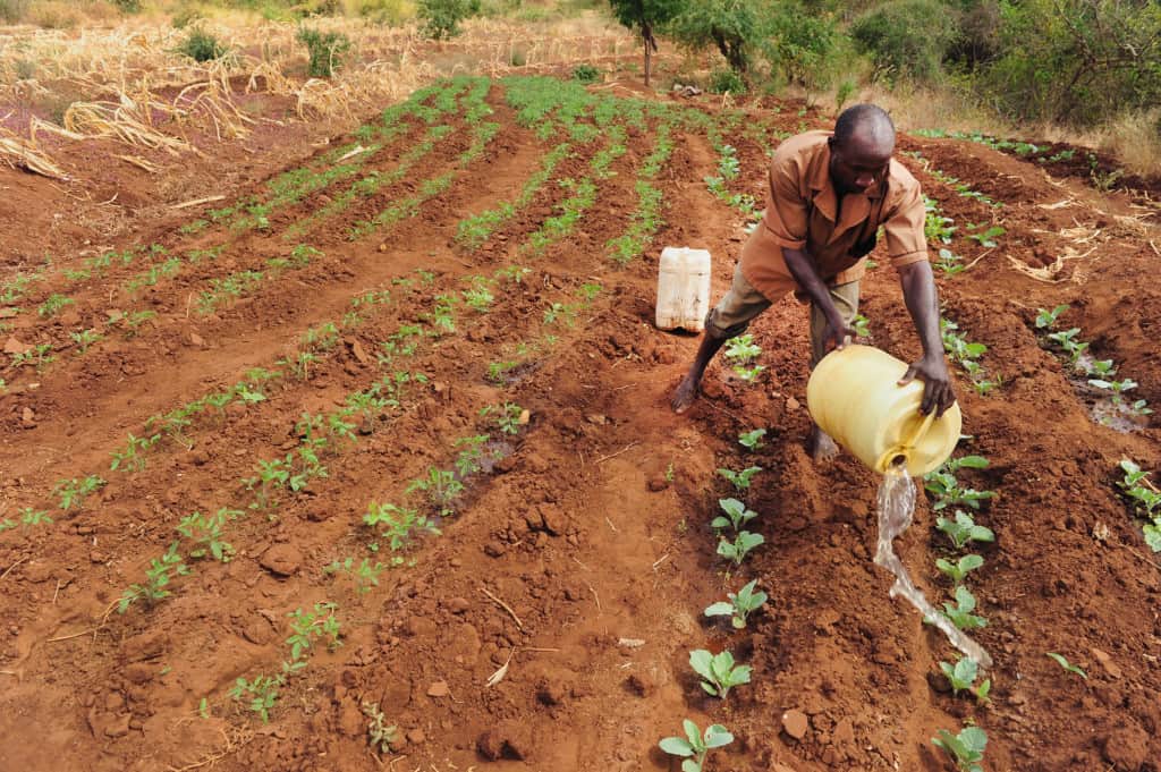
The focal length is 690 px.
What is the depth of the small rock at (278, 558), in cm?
307.6
